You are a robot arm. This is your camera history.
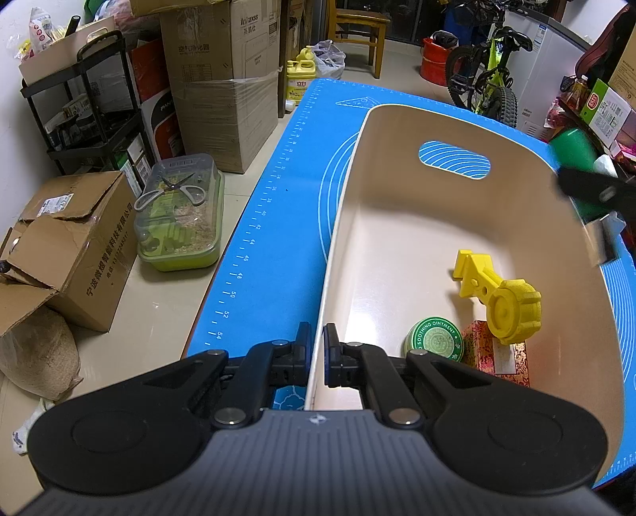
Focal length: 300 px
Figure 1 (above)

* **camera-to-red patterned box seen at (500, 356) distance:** 19 cm
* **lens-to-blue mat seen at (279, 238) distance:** 29 cm
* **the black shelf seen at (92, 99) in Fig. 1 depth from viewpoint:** 50 cm
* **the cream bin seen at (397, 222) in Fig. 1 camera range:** 31 cm
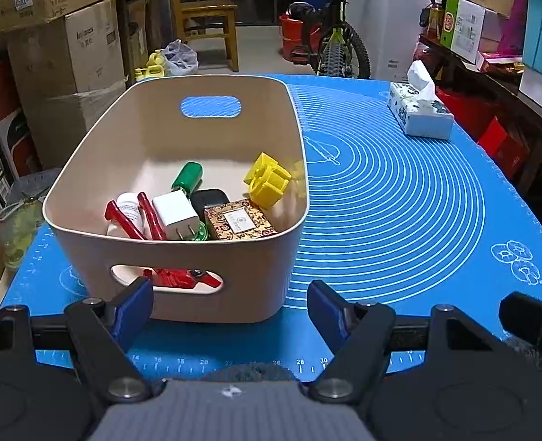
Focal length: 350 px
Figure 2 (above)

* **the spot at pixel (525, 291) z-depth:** 33 cm
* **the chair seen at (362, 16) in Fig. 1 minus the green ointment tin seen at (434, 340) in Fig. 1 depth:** 111 cm
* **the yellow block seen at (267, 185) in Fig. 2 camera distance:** 34 cm
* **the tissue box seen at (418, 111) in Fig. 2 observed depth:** 55 cm
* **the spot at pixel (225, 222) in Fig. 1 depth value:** 89 cm
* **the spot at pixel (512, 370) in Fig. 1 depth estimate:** 18 cm
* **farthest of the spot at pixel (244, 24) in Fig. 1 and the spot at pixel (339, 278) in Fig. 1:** the spot at pixel (244, 24) in Fig. 1
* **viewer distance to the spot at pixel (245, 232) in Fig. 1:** 29 cm
